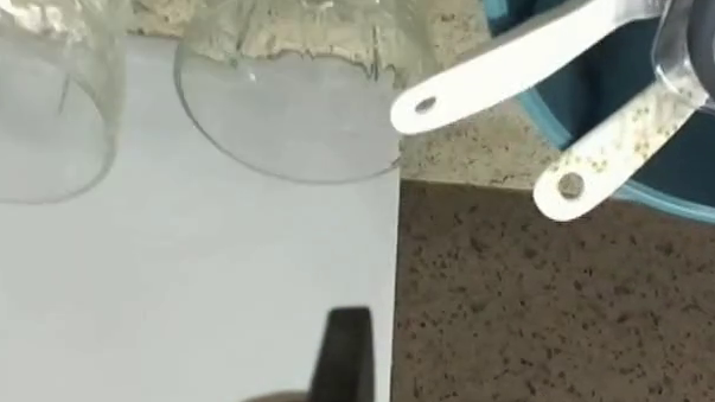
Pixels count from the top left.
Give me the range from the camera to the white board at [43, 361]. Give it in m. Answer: 0.336
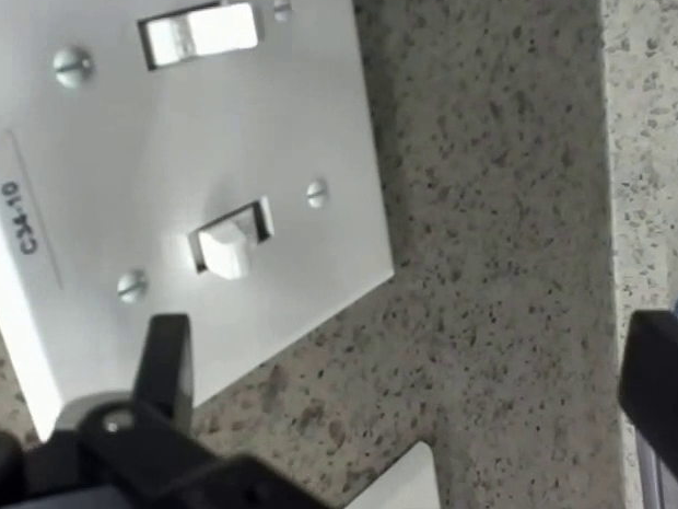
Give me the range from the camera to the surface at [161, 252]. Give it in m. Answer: 0.169
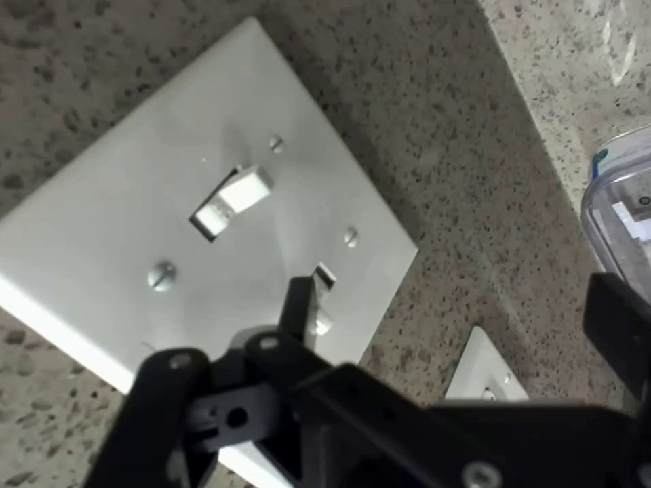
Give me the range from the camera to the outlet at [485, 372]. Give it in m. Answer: 0.245
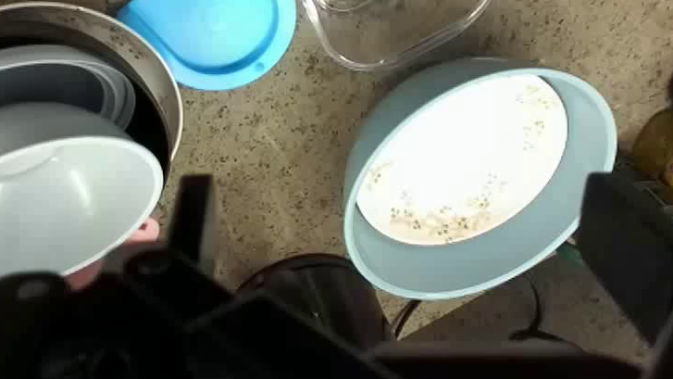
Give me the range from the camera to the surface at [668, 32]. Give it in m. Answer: 0.616
